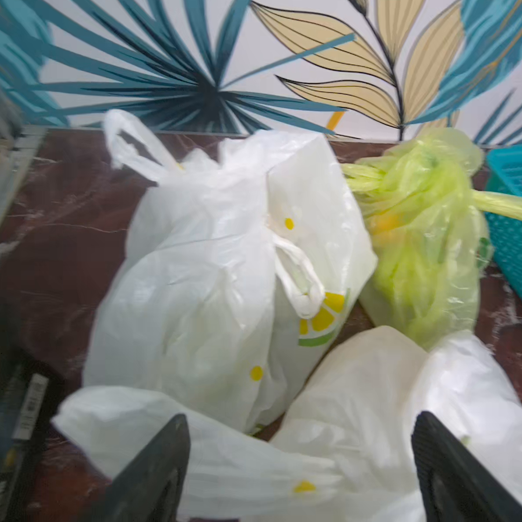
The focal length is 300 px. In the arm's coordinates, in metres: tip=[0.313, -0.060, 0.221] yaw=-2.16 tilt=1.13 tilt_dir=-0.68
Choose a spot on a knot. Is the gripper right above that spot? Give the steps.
Knot: pixel (395, 186)
Going straight down, the gripper lands at: (258, 470)
Error right in the picture: about 0.117 m
Error up in the picture: about 0.228 m
Picture right, in the arm's axes = (cos(yaw), sin(yaw)) = (cos(-2.16), sin(-2.16)) = (-0.556, -0.831)
Picture up, in the arm's axes = (-sin(yaw), cos(yaw)) = (0.831, -0.556)
Move = error right * picture right + error up * picture up = 0.117 * (-0.556, -0.831) + 0.228 * (0.831, -0.556) = (0.124, -0.224) m
New position = tip + move = (0.313, -0.060) + (0.124, -0.224) = (0.437, -0.284) m
Length of the move = sqrt(0.124^2 + (-0.224)^2) = 0.256 m
Lined up (within 0.02 m)? 0.256 >= 0.02, so no
